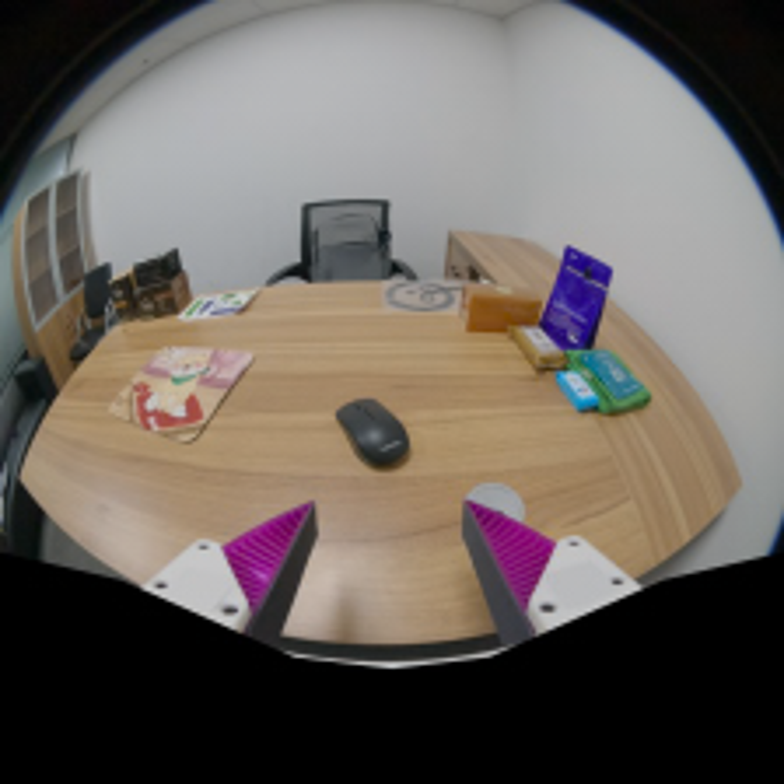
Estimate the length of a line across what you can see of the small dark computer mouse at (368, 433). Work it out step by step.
True size ≈ 5.2 cm
Edge pixels: (356, 446), (389, 414)
Size in the image = √((389 - 356)² + (446 - 414)²) = 46 px
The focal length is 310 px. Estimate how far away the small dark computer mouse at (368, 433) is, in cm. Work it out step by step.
Depth = focal length · true size / size in the image = 310 · 5.2 / 46 = 35.0 cm
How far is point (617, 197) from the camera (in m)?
0.636
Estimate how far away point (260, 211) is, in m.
1.491
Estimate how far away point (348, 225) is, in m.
1.194
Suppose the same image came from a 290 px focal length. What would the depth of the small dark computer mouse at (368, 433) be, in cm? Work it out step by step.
Depth = focal length · true size / size in the image = 290 · 5.2 / 46 = 32.8 cm
